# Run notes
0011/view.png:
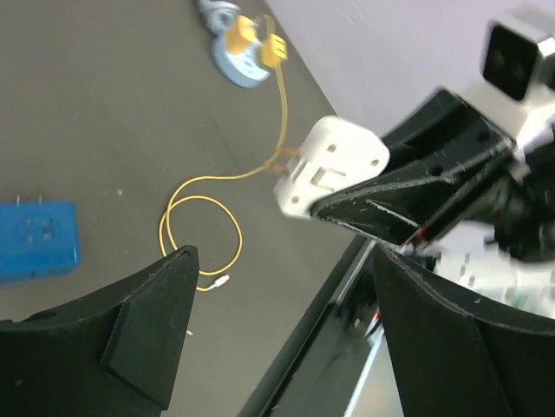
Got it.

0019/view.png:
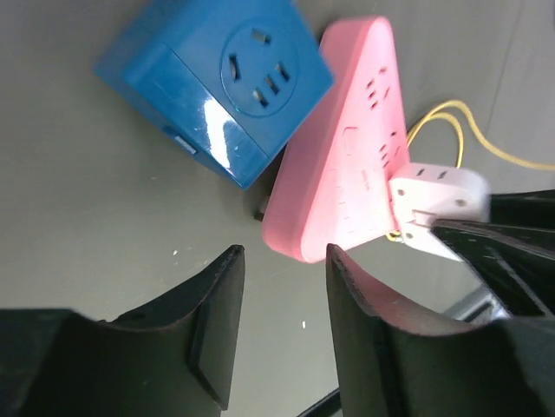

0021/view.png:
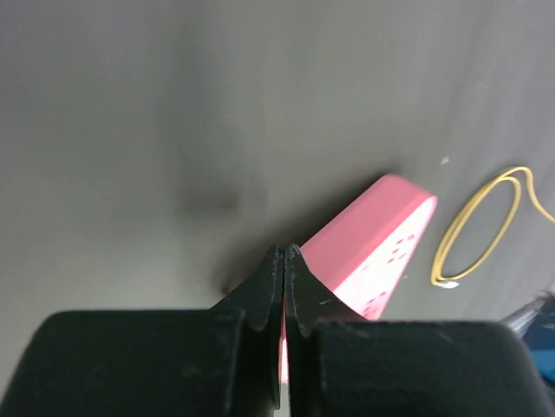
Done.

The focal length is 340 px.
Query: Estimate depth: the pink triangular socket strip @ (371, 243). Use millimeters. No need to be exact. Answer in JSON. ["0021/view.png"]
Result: {"value_mm": 169}
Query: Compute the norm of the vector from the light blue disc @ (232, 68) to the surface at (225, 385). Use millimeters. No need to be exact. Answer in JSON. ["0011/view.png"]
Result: {"value_mm": 471}
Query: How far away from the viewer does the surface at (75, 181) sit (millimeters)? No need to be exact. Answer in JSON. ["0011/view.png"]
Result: {"value_mm": 368}
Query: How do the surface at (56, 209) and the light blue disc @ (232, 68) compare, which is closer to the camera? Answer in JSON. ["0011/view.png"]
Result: {"value": "surface at (56, 209)"}
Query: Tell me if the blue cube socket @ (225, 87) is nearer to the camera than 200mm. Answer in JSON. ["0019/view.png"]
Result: {"value": true}
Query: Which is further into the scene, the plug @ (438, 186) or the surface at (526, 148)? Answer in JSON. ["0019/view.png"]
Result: {"value": "surface at (526, 148)"}
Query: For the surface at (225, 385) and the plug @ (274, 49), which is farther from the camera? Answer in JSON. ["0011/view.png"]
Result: {"value": "plug @ (274, 49)"}
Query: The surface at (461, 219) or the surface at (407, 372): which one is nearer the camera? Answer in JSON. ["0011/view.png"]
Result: {"value": "surface at (407, 372)"}
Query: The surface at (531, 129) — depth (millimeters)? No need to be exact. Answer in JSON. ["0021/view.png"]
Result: {"value_mm": 281}
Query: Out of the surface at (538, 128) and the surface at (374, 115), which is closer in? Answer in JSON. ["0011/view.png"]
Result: {"value": "surface at (538, 128)"}
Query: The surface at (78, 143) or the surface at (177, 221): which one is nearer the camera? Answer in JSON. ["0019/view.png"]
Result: {"value": "surface at (78, 143)"}
